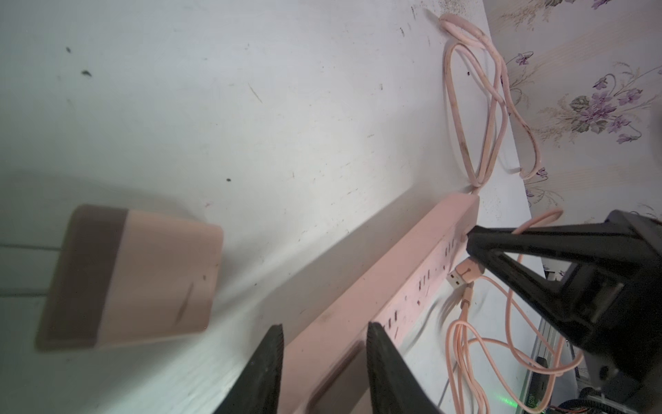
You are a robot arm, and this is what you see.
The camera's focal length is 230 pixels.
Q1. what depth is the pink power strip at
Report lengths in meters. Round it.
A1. 0.13 m

